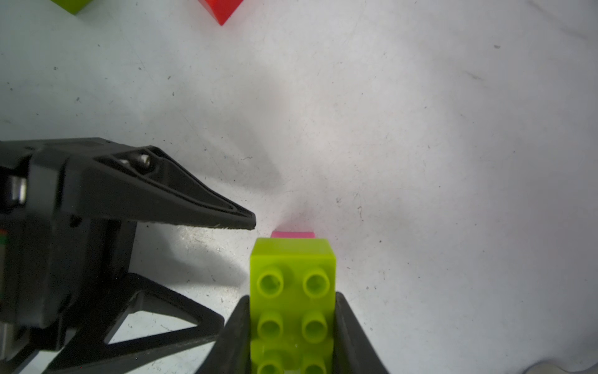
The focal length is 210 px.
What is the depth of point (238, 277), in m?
0.156
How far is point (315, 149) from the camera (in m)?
0.145
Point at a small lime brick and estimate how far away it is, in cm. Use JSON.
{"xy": [293, 265], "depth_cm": 7.6}
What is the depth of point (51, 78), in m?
0.142
